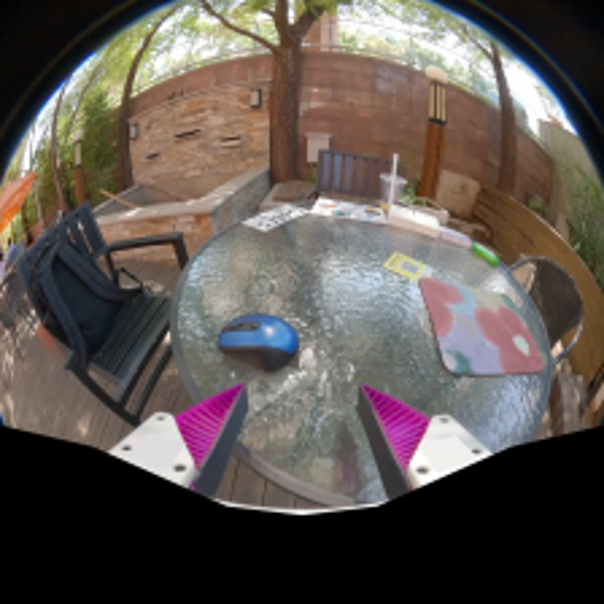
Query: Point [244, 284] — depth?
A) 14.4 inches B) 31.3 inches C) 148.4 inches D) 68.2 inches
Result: A
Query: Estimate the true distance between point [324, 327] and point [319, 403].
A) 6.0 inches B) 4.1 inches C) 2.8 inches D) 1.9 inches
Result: B
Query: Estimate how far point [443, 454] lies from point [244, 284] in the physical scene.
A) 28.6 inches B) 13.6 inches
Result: B
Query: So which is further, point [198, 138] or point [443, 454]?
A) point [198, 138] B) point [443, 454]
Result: A
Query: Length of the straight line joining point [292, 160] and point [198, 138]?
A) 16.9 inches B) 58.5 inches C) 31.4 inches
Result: B
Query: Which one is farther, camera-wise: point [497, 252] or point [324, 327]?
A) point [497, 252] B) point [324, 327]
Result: A
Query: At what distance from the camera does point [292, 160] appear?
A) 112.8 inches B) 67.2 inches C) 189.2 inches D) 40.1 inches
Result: A
